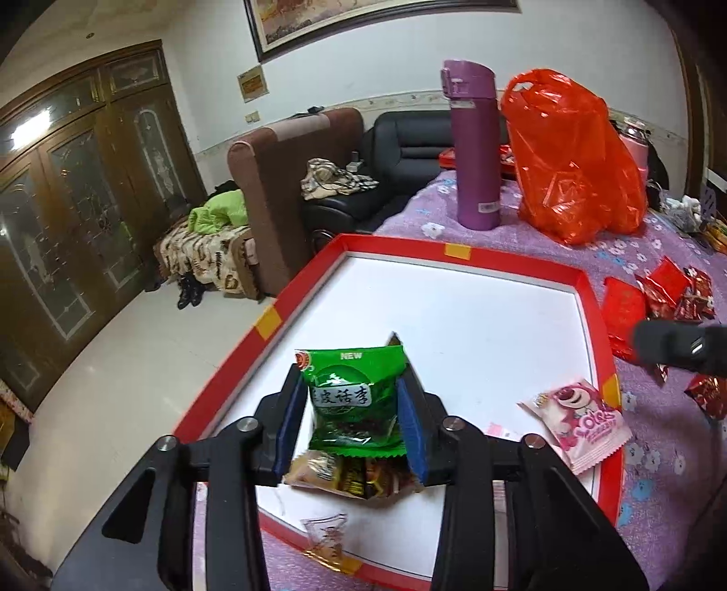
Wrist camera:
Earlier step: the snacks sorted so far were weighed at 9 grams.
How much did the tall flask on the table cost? I can't tell what the flask cost from a photo.
How far from the camera would you say point x=305, y=357 is? Tell me briefly. 11.3 centimetres.
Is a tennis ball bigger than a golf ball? Yes, a tennis ball is bigger than a golf ball.
Estimate depth: the yellow-brown packet located at x=350, y=477. Answer in a sentence. It's roughly 10.7 centimetres from the lens.
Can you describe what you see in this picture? A gripper is in front of a green snack packet over a red-rimmed white tray holding other wrapped snacks, on a table with a flowered purple cloth in a room with a dark sofa and wooden doors.
Give me the range from the camera to the purple flask located at x=475, y=145. Tell me briefly. Roughly 27.4 centimetres from the viewpoint.
distance from camera to the green snack packet located at x=352, y=400? Answer in a sentence. The green snack packet located at x=352, y=400 sits about 10.7 centimetres away.
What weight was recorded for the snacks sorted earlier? 9 grams
